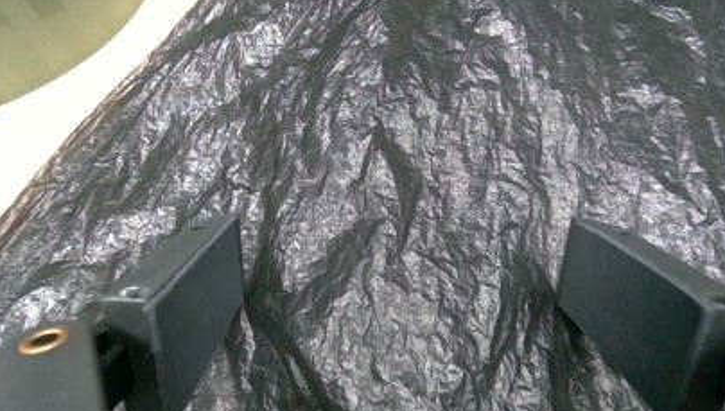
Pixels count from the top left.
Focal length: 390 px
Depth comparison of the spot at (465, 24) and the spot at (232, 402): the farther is the spot at (465, 24).
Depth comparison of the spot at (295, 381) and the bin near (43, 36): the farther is the bin near (43, 36).
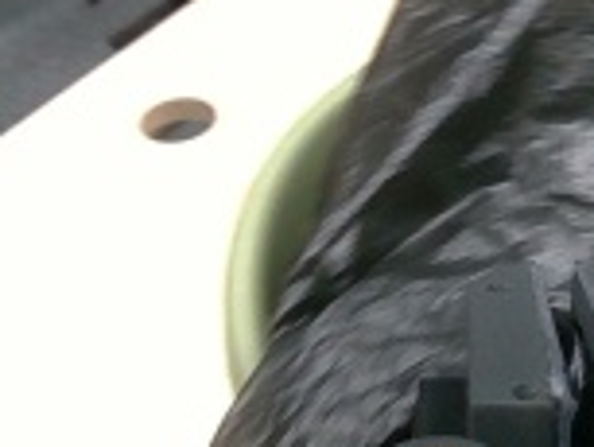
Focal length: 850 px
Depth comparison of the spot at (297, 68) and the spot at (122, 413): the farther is the spot at (297, 68).
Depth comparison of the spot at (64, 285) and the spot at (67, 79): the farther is the spot at (67, 79).
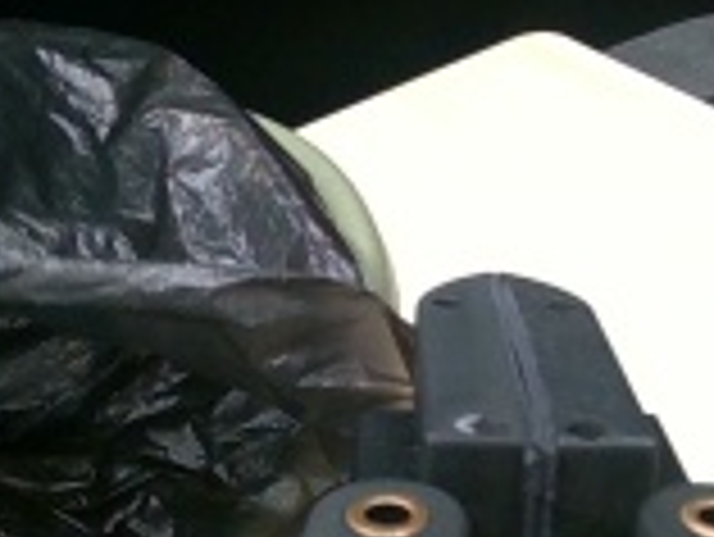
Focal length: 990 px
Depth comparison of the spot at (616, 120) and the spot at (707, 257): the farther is the spot at (616, 120).
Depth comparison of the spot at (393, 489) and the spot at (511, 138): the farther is the spot at (511, 138).
